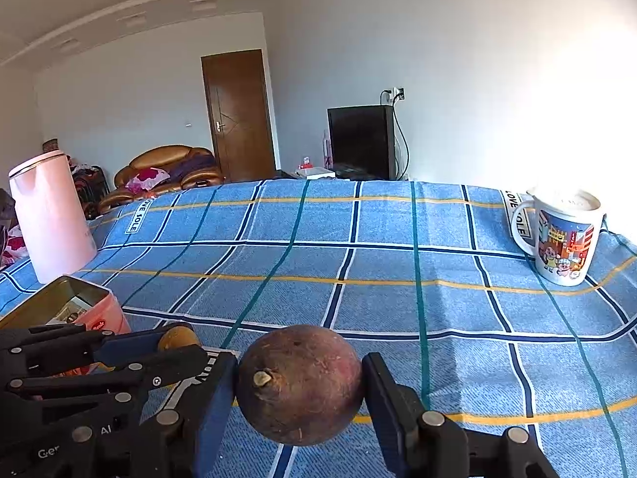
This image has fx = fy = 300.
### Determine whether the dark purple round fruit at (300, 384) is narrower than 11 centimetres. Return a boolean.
True

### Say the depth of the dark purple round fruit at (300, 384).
10 centimetres from the camera.

